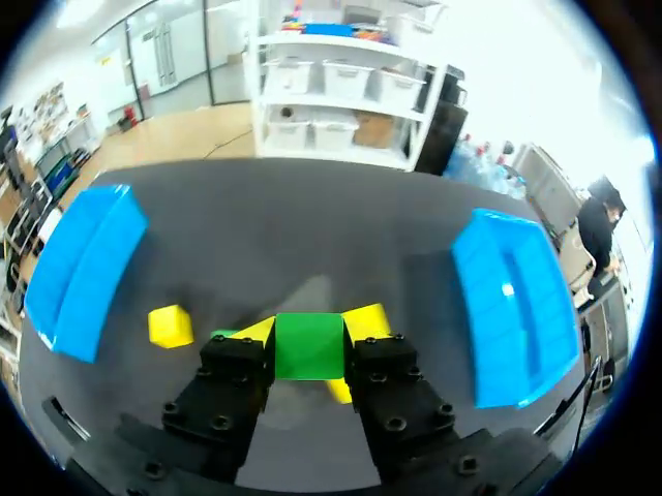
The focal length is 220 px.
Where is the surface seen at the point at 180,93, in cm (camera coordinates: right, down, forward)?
(-203.9, -220.4, 220.8)

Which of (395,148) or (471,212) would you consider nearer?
(471,212)

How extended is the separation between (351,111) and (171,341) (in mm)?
1620

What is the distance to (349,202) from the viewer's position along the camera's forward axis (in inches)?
11.60

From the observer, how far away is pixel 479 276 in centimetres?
19.4

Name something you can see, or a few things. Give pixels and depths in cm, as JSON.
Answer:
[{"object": "yellow cube", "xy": [170, 324], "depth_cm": 15.1}, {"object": "green cube", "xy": [308, 343], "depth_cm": 10.3}]

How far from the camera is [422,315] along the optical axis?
0.660ft

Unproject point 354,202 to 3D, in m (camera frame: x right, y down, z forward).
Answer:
(0.050, -0.054, 0.296)

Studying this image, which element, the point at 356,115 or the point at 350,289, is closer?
the point at 350,289

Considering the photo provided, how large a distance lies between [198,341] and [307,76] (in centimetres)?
135.7

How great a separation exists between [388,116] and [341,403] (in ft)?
5.15

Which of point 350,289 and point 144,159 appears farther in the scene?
point 144,159

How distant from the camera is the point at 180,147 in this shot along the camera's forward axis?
1.71 meters

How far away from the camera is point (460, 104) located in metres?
1.11

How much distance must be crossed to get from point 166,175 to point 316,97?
1074mm

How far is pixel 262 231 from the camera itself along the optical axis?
0.837 feet

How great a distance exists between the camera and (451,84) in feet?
3.34

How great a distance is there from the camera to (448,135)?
4.088 ft
